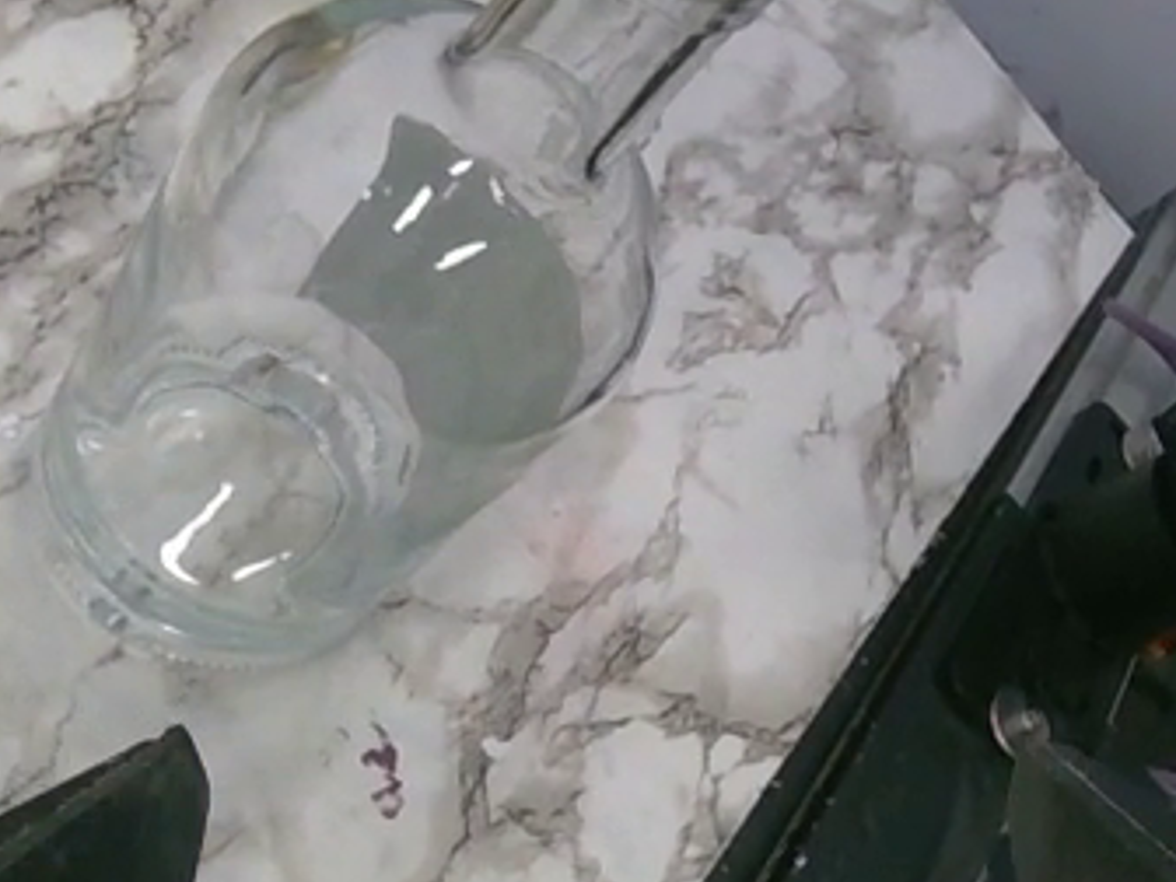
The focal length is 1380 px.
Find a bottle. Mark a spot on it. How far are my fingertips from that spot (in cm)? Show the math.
Where the fingertips would meet: at (603, 775), depth: about 14.9 cm
Bottle: at (386, 278), depth: about 23.8 cm
Forward = object depth - fingertip depth = 23.8 - 14.9 = 8.9 cm
Right of the fingertips: about -4.2 cm
Down from the fingertips: about -7.5 cm
Total distance = sqrt(forward^2 + right^2 + down^2) = sqrt(8.9^2 + (-4.2)^2 + (-7.5)^2) = 12.4 cm
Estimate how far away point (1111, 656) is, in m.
0.543
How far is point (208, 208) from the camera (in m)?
0.243
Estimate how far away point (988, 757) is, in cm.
49.3
